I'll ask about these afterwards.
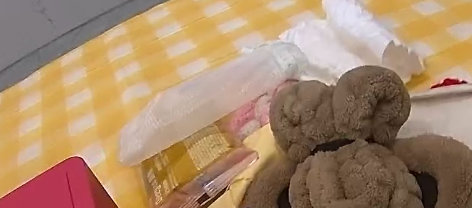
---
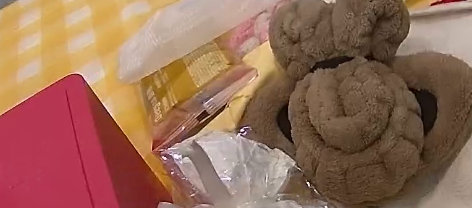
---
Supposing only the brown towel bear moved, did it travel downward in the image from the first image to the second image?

No

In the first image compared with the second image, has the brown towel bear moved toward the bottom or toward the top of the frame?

Toward the bottom

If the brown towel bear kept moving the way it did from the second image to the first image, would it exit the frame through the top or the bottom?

The bottom

